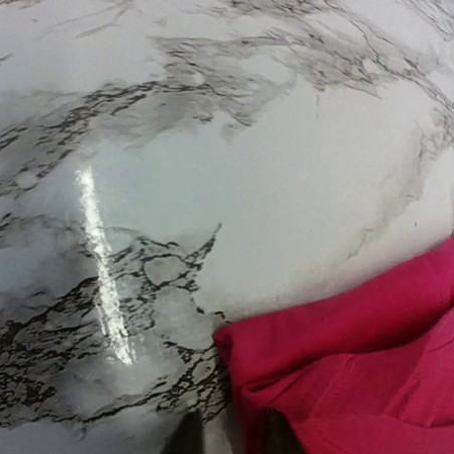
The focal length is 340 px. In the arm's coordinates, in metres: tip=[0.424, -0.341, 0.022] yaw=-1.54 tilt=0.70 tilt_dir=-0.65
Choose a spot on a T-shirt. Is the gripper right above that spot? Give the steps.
T-shirt: at (372, 378)
Where the gripper would land: (218, 414)
Error right in the image ≈ 0.054 m
Error up in the image ≈ 0.006 m
Image right, in the arm's axes = (cos(yaw), sin(yaw)) = (cos(-1.54), sin(-1.54)) = (0.031, -1.000)
Image up, in the arm's axes = (-sin(yaw), cos(yaw)) = (1.000, 0.031)
Move = error right × image right + error up × image up = 0.054 × (0.031, -1.000) + 0.006 × (1.000, 0.031) = (0.008, -0.054) m
Goal = tip + move = (0.424, -0.341) + (0.008, -0.054) = (0.432, -0.395) m
Distance to move = √(0.008² + (-0.054)²) = 0.055 m
Lined up (within 0.02 m)? 0.055 ≥ 0.02, so no
